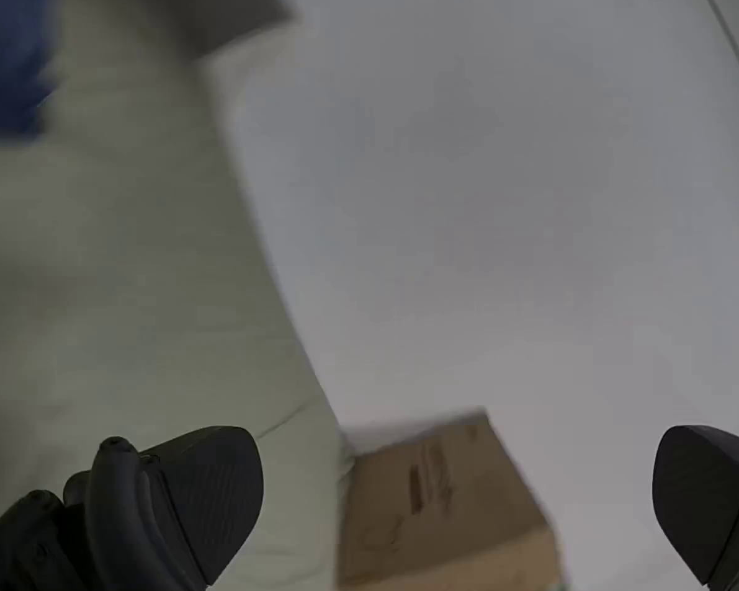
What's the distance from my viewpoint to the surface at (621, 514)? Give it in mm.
Around 1178 millimetres
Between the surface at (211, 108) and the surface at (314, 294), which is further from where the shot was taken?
The surface at (314, 294)
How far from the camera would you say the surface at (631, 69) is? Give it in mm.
Around 951 millimetres
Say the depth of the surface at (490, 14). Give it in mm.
Around 974 millimetres
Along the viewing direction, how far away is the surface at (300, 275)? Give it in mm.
Around 1135 millimetres
